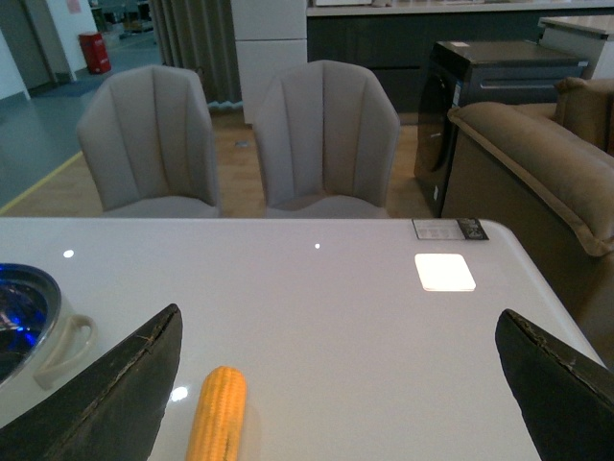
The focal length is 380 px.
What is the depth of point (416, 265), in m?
0.68
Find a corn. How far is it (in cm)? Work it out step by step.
Location: (218, 414)
Endpoints: (196, 411), (243, 419)
Span in the image = √((243 - 196)² + (419 - 411)²) = 48 px
Physical span ≈ 4.8 cm
Distance from the camera = focal length × physical span / span in the image = 380 × 4.8 / 48 = 38.0 cm
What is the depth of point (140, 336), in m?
0.08
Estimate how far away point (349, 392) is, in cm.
46.4
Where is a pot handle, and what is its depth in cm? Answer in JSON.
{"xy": [67, 347], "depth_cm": 37.8}
